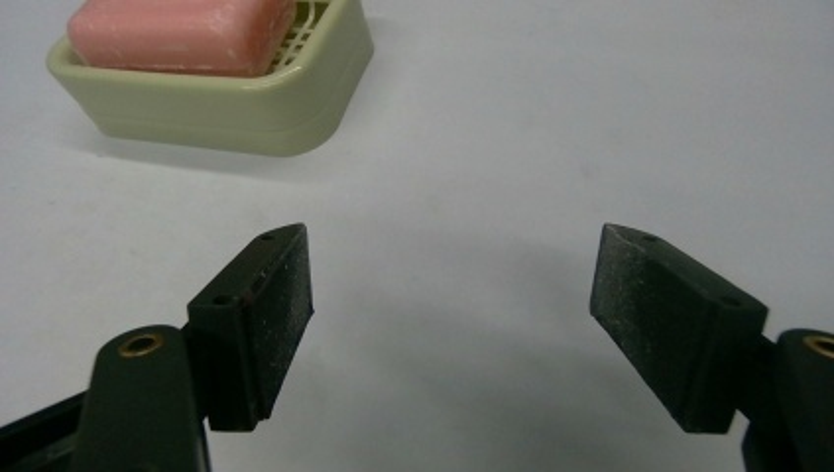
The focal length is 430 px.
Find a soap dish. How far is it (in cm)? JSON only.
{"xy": [270, 115], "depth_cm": 15.7}
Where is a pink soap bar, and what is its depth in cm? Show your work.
Pixel: (181, 36)
Edges: (69, 38), (282, 38)
Apparent size = 282 − 69 = 213 px
Actual size ≈ 8.1 cm
Depth = focal length × actual size ÷ apparent size = 430 × 8.1 ÷ 213 = 16.4 cm
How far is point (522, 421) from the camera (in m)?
0.11
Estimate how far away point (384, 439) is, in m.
0.11
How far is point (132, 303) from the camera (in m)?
0.15
